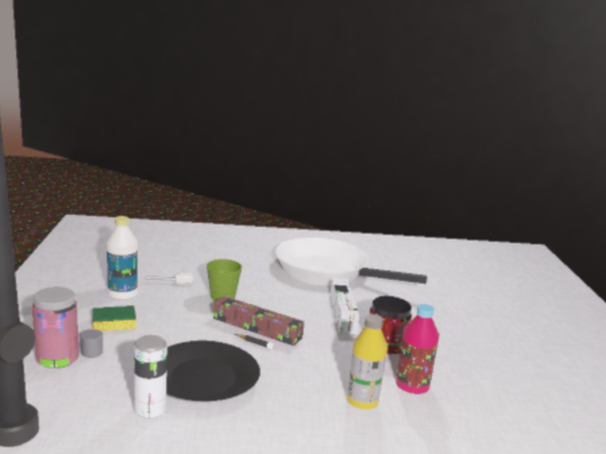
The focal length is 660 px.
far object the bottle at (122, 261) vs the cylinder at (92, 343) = bottle
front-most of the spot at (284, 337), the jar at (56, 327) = jar at (56, 327)
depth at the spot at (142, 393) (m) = 1.07
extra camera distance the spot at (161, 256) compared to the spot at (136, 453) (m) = 0.74
